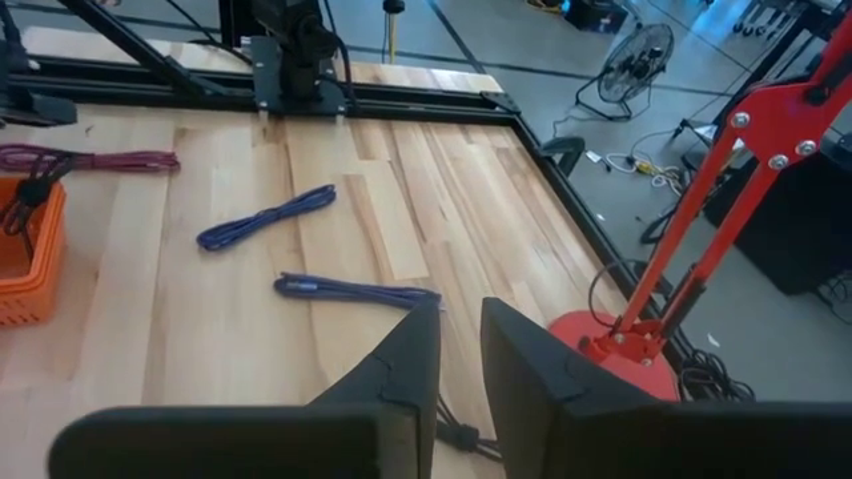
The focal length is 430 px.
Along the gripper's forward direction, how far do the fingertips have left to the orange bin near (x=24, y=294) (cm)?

18.3

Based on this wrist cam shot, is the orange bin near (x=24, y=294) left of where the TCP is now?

Yes

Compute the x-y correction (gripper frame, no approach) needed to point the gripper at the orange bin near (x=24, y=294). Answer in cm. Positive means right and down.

(-30.1, 8.9)

